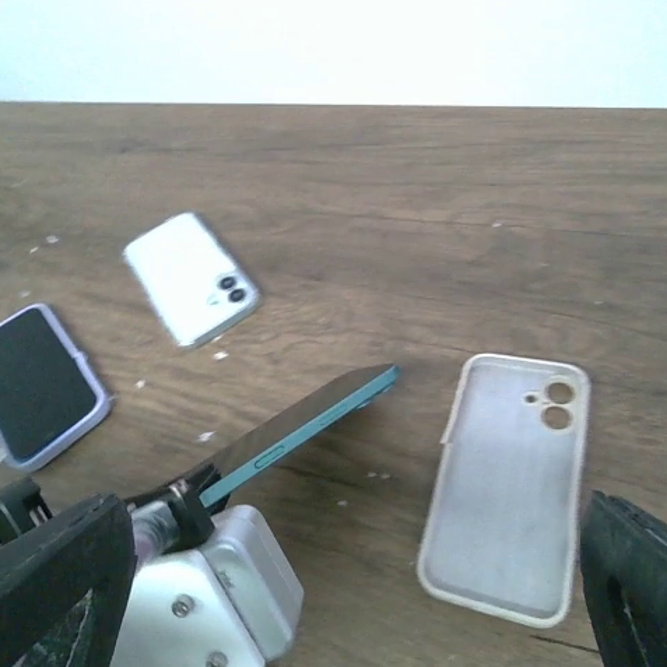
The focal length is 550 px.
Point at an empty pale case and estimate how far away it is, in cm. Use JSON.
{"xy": [505, 485], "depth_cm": 31.0}
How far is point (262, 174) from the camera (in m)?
0.537
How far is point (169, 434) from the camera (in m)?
0.377
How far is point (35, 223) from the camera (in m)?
0.561
